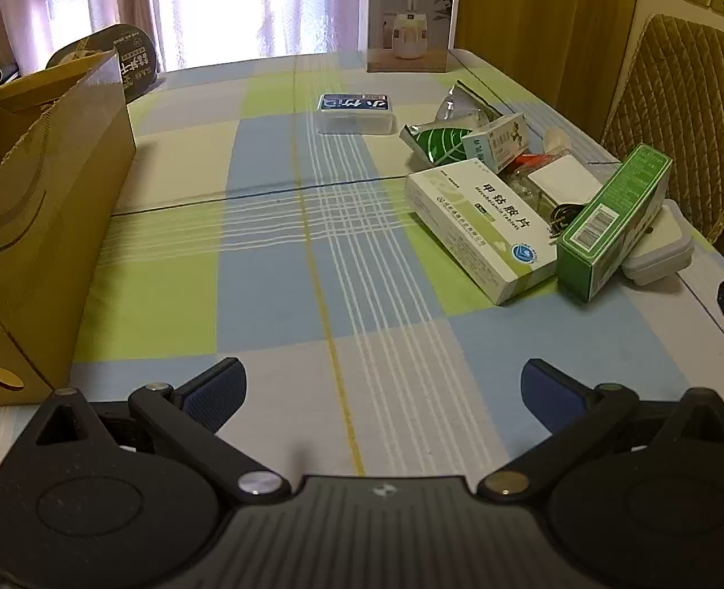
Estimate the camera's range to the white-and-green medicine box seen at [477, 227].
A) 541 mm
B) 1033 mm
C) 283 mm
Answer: C
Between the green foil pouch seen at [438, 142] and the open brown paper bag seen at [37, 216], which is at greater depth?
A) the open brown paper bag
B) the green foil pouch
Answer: B
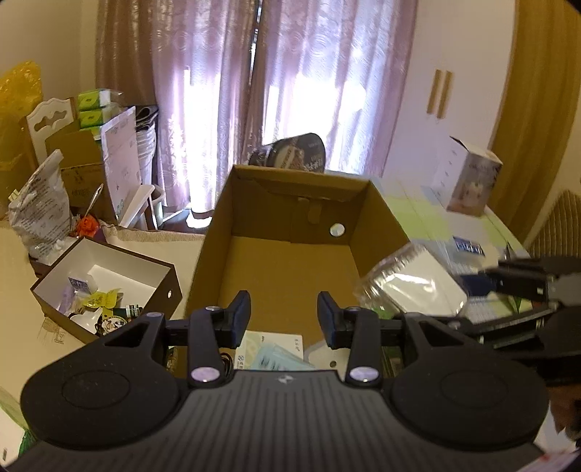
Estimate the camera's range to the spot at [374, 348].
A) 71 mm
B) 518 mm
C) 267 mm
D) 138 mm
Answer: A
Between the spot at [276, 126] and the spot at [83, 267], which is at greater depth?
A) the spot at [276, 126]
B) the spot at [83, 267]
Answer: A
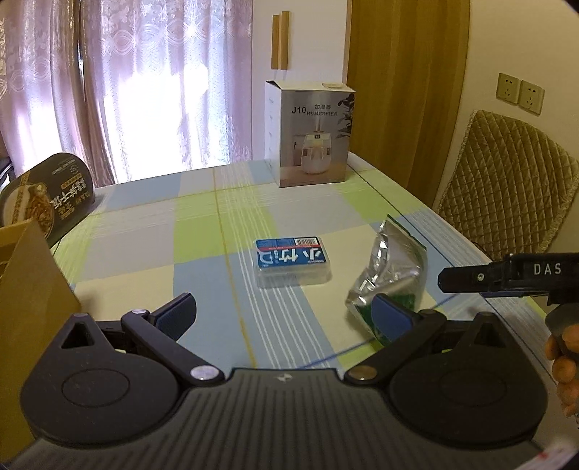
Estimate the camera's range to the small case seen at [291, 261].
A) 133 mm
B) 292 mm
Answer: B
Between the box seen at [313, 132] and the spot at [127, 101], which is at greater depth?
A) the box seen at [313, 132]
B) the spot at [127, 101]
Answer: B
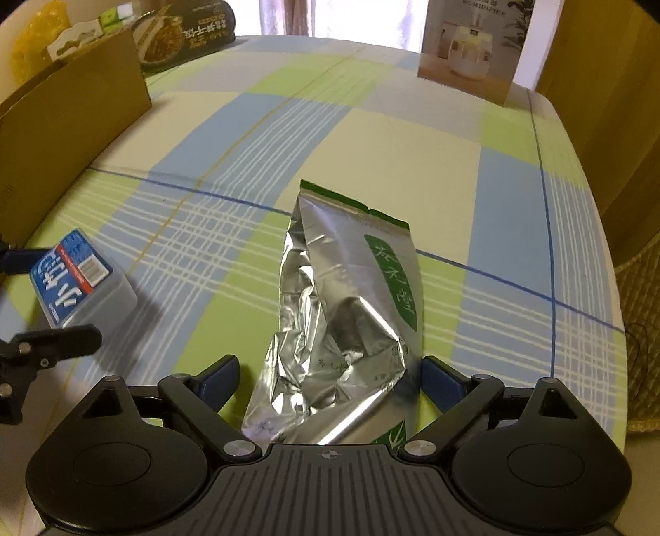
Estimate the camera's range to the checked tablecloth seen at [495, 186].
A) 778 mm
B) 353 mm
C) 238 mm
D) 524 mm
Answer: C
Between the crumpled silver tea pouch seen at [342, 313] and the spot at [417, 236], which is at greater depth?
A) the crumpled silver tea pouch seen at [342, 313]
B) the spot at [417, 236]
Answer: B
